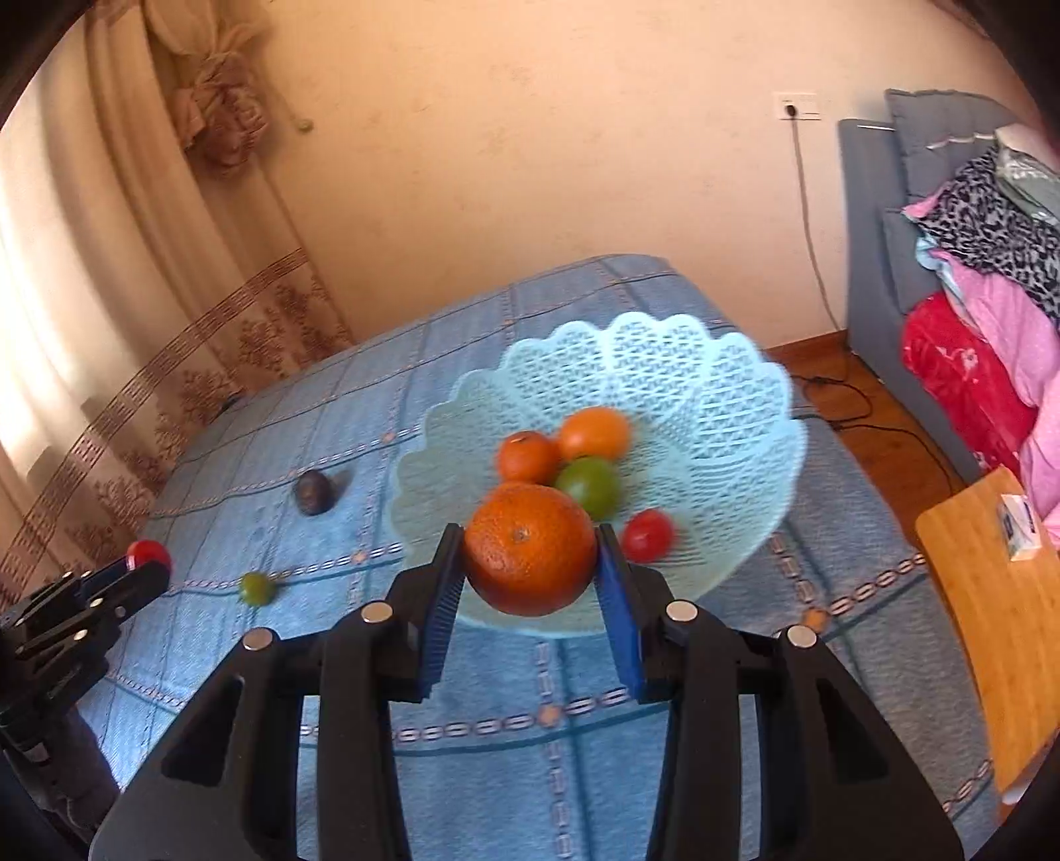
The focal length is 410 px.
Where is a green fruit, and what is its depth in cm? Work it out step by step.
Pixel: (590, 482)
Edge pixels: (570, 463), (619, 506)
Apparent size = √((619 - 570)² + (506 - 463)²) = 65 px
True size ≈ 3.4 cm
Distance from the camera = focal length × true size / apparent size = 410 × 3.4 / 65 = 21.4 cm
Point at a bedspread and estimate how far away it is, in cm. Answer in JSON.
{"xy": [502, 772], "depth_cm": 13.6}
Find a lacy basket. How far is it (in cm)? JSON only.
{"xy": [715, 455], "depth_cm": 21.0}
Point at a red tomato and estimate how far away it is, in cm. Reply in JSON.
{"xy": [649, 530], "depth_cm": 17.8}
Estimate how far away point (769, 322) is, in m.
1.189
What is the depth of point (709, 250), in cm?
104.7
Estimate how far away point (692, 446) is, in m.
0.227
